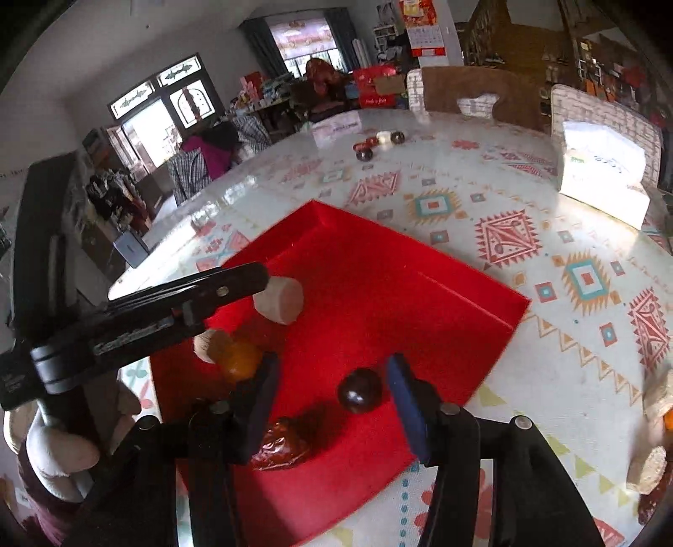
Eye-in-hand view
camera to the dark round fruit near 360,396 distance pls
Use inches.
The depth is 5.2 inches.
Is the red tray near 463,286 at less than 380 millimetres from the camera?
Yes
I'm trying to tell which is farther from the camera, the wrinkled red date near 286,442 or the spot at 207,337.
The spot at 207,337 is deeper.
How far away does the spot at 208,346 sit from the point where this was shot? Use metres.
Roughly 0.184 metres from the viewpoint.
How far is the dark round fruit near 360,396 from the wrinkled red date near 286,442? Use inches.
Around 1.9 inches, point to point.
